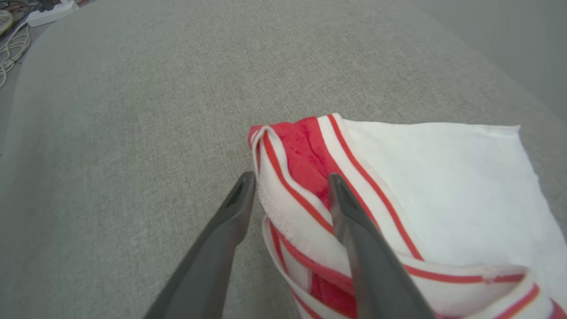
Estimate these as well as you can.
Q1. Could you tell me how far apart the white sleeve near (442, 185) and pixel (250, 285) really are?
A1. 12.5 cm

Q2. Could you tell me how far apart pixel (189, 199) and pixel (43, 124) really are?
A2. 18.7 cm

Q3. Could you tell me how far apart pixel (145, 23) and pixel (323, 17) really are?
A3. 20.3 cm

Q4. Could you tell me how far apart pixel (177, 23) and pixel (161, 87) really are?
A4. 9.6 cm

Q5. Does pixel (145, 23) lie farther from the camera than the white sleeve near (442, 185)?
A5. yep

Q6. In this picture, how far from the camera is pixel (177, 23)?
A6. 23.5 cm

